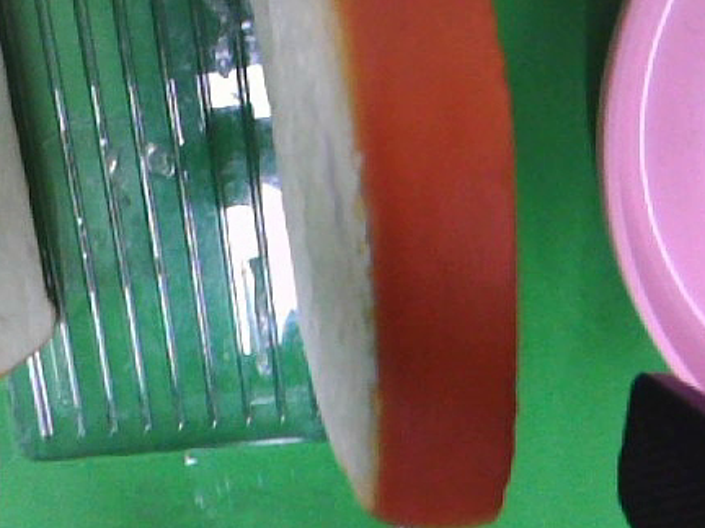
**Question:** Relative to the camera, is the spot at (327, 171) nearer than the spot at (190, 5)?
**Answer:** Yes.

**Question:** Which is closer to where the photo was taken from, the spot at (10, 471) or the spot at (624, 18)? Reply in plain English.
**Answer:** The spot at (624, 18) is closer to the camera.

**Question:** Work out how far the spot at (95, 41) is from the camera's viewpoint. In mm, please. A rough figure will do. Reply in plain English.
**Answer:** The spot at (95, 41) sits about 227 millimeters away.

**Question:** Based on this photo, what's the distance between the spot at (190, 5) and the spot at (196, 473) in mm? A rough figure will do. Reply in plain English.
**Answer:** It's about 147 millimeters.

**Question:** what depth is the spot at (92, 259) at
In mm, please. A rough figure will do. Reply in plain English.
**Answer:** The depth is 243 millimeters.

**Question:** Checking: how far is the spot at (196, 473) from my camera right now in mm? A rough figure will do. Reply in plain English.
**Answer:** About 263 millimeters.

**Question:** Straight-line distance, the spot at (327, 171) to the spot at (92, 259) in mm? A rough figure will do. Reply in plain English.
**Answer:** It comes to 142 millimeters.

